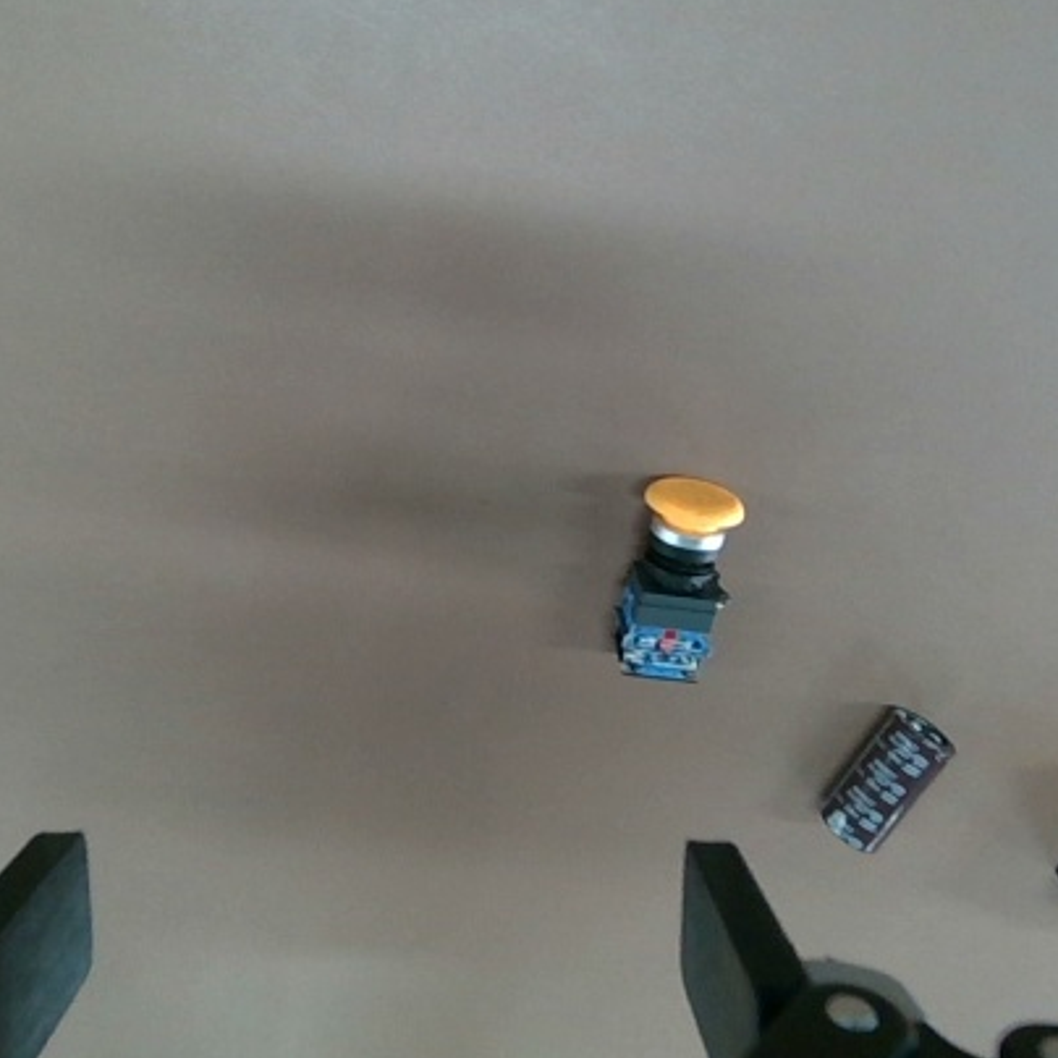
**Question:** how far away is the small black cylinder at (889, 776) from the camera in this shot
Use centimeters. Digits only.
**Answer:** 44.0

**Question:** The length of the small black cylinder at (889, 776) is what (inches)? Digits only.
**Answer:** 2.6

